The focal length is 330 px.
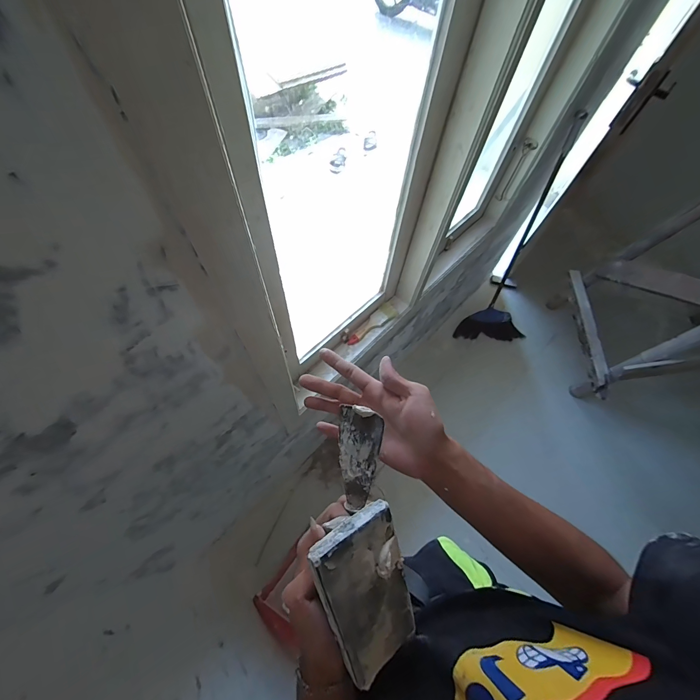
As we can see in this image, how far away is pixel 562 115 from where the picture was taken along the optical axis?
0.930m

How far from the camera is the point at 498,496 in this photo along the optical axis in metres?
0.352

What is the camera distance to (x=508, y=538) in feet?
1.170

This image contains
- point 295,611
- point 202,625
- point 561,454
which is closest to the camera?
point 295,611

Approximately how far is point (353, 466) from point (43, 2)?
1.112 ft

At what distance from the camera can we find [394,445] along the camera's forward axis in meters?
0.361

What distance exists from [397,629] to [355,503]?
0.106m

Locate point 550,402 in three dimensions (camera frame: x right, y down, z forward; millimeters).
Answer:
(1005, 262, 1651)

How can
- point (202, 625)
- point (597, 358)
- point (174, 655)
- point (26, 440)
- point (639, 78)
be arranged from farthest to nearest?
point (597, 358), point (639, 78), point (202, 625), point (174, 655), point (26, 440)

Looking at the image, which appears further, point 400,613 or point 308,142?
point 308,142

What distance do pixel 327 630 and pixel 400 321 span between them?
0.902 m

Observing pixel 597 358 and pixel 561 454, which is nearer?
pixel 597 358

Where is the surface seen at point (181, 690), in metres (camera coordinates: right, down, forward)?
(-0.326, 0.656, 0.636)

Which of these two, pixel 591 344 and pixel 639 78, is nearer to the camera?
pixel 639 78

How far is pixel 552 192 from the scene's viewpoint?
2010 mm

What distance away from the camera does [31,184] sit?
179mm

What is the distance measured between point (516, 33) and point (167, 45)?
52.5 centimetres

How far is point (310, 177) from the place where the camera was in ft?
7.483

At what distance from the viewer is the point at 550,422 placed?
1.647 m

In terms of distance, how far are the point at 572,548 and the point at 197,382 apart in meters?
0.458

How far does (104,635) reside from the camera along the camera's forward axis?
0.582 meters

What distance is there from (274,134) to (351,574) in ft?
9.475

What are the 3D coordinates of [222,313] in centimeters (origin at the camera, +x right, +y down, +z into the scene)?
(-14.2, -4.0, 36.8)
